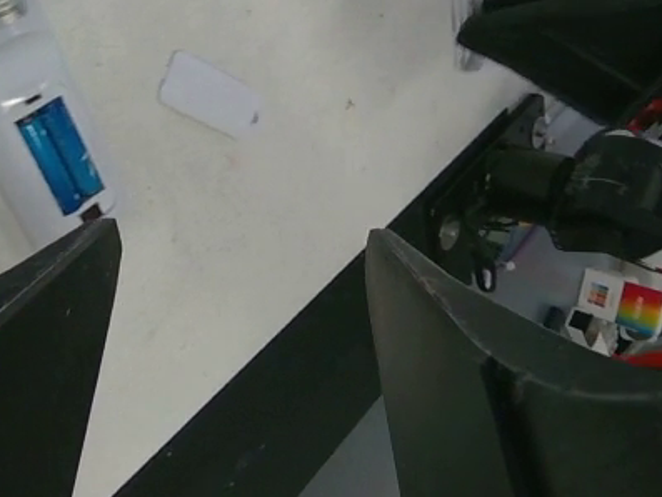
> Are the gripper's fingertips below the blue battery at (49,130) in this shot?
Yes.
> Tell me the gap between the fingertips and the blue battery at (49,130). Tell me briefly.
The distance from the fingertips to the blue battery at (49,130) is 13.3cm.
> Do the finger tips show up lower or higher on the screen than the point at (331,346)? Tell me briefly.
In the picture, the finger tips appear higher than the point at (331,346).
